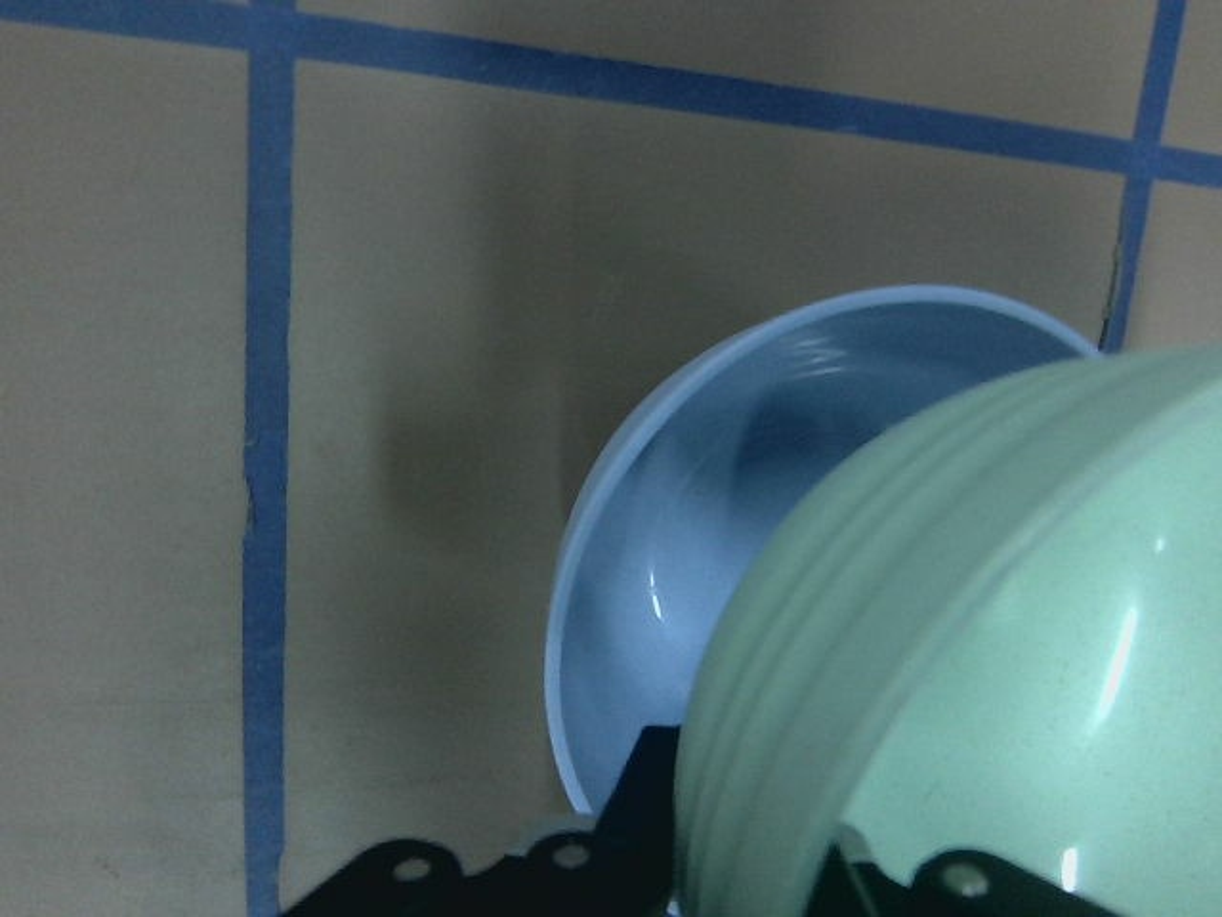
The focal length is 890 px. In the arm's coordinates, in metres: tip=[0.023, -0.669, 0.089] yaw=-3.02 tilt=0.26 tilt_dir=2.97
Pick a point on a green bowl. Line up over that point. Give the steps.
Green bowl: pixel (991, 652)
Spot straight below the gripper: (607, 651)
Error right in the picture ≈ 0.063 m
Error up in the picture ≈ 0.016 m
Picture right, in the arm's axes = (cos(yaw), sin(yaw)) = (cos(-3.02), sin(-3.02)) = (-0.993, -0.121)
Picture up, in the arm's axes = (-sin(yaw), cos(yaw)) = (0.121, -0.993)
Move = error right × picture right + error up × picture up = 0.063 × (-0.993, -0.121) + 0.016 × (0.121, -0.993) = (-0.061, -0.024) m
New position = tip + move = (0.023, -0.669) + (-0.061, -0.024) = (-0.038, -0.693) m
Distance to move = √((-0.061)² + (-0.024)²) = 0.066 m
Lined up already (within 0.02 m)? 0.066 ≥ 0.02, so no
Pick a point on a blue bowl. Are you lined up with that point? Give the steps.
Blue bowl: pixel (671, 574)
Spot straight below the gripper: (607, 651)
Error right in the picture ≈ 0.021 m
Error up in the picture ≈ 0.014 m
Picture right, in the arm's axes = (cos(yaw), sin(yaw)) = (cos(-3.02), sin(-3.02)) = (-0.993, -0.121)
Picture up, in the arm's axes = (-sin(yaw), cos(yaw)) = (0.121, -0.993)
Move = error right × picture right + error up × picture up = 0.021 × (-0.993, -0.121) + 0.014 × (0.121, -0.993) = (-0.019, -0.016) m
New position = tip + move = (0.023, -0.669) + (-0.019, -0.016) = (0.004, -0.685) m
Distance to move = √((-0.019)² + (-0.016)²) = 0.025 m
Lined up (within 0.02 m)? 0.025 ≥ 0.02, so no
